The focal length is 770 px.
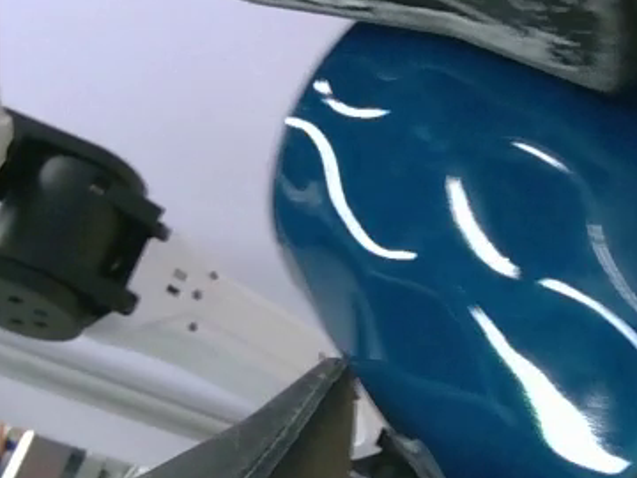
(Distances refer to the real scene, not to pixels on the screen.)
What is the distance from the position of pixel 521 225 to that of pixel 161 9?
2.231 ft

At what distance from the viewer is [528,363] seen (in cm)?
8.4

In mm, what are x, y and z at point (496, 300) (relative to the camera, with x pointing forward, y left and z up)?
(89, -21, -7)

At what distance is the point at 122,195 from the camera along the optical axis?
1.440 ft

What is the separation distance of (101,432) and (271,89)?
1.417 feet

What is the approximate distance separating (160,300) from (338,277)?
34.7 cm

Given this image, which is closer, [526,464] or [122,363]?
[526,464]

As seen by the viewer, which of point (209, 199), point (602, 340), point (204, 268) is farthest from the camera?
point (209, 199)

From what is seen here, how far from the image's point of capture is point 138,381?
33.38 inches

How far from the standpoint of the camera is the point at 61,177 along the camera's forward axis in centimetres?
42.9

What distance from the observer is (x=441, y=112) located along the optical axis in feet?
0.325

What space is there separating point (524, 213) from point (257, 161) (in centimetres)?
69.9

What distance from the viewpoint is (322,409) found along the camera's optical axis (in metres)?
0.103

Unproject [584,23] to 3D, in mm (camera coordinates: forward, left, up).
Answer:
(85, -30, 25)

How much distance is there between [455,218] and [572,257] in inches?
0.67

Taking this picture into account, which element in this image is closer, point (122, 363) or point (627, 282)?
point (627, 282)

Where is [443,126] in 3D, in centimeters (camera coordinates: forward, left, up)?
(9.9, -1.6, 1.4)

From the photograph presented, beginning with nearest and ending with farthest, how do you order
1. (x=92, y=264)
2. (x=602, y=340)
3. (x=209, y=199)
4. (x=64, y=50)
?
(x=602, y=340), (x=92, y=264), (x=64, y=50), (x=209, y=199)

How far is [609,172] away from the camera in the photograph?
8.4 centimetres

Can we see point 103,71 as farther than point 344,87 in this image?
Yes

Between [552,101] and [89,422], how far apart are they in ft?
2.875

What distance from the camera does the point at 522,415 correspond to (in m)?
0.083

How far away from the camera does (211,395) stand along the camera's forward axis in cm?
84.7
